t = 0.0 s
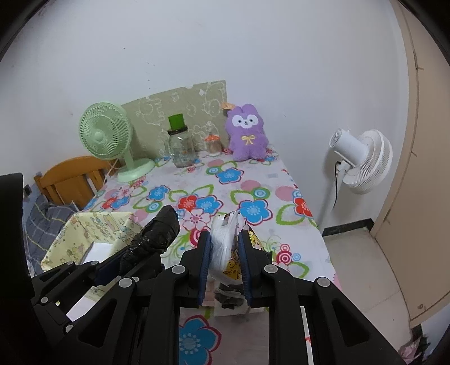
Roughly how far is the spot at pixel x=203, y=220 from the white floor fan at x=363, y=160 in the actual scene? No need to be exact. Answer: The distance is about 622 mm.
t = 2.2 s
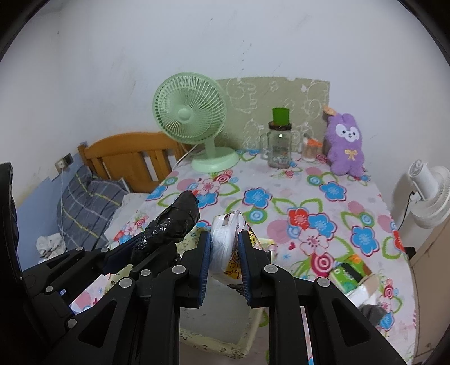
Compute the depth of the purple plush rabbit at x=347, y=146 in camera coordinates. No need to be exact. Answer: The purple plush rabbit at x=347, y=146 sits about 420 mm away.
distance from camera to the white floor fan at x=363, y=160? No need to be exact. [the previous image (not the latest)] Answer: It's about 499 mm away.
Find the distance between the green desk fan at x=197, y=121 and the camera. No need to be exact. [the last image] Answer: It's about 422 mm away.
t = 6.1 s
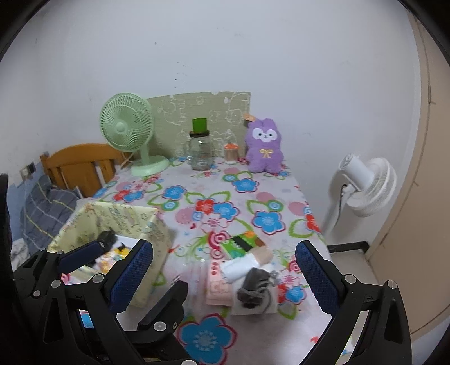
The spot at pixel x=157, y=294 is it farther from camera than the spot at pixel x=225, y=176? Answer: No
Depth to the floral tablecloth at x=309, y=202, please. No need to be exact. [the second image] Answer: Approximately 388 mm.
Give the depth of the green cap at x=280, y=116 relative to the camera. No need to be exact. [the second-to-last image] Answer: 438 mm from the camera.
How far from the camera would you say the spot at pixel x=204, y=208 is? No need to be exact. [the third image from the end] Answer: Its depth is about 404 mm.
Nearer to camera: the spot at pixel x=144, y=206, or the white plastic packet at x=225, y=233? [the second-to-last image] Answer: The white plastic packet at x=225, y=233 is closer.
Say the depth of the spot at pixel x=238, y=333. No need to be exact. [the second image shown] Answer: Its depth is about 187 mm.
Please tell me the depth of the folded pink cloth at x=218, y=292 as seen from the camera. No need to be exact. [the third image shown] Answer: It's roughly 243 mm from the lens.
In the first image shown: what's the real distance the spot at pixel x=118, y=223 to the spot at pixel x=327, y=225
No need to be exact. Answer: Roughly 1180 mm in a straight line.
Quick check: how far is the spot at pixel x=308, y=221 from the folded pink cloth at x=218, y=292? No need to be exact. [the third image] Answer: Roughly 275 mm in a straight line.
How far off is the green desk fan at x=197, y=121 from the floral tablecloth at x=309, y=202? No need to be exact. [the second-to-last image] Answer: Looks like 352 mm.
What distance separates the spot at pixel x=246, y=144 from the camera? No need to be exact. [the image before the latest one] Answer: 663 mm, roughly.
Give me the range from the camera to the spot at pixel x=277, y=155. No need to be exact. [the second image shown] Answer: It's about 495 mm away.
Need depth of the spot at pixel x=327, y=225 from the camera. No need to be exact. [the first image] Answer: 1017 mm, roughly.
